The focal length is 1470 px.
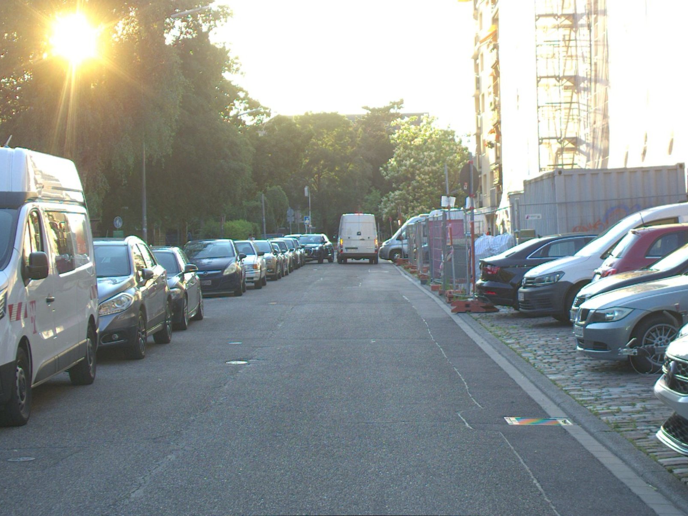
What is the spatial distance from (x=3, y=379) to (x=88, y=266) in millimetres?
3747

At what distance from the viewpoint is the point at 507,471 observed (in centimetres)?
987

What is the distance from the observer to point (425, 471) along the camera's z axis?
9.74m

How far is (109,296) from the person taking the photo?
53.5 ft

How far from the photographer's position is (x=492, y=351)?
1989 centimetres

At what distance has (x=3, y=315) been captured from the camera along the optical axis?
38.2 ft

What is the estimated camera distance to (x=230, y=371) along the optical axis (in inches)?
674

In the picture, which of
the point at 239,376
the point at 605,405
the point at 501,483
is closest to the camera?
the point at 501,483

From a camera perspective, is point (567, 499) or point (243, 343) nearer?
point (567, 499)

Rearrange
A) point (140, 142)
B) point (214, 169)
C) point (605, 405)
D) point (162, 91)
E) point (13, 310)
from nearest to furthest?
point (13, 310) → point (605, 405) → point (140, 142) → point (162, 91) → point (214, 169)

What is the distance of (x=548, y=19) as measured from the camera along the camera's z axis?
158 feet

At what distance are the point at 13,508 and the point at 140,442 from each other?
9.30ft

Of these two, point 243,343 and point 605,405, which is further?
point 243,343

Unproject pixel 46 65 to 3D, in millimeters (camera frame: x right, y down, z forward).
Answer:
(-8968, -5780, 44469)

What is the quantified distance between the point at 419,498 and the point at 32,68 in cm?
3552

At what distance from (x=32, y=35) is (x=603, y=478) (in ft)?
116

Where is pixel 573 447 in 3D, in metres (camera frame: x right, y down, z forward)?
(1.75, 1.43, 11.19)

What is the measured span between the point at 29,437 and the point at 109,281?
476 centimetres

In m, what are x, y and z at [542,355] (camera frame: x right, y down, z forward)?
(2.50, 1.22, 18.53)

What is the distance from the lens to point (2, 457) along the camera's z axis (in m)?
10.6

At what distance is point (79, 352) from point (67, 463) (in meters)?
4.24

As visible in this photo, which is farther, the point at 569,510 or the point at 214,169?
the point at 214,169

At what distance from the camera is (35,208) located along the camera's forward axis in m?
13.1
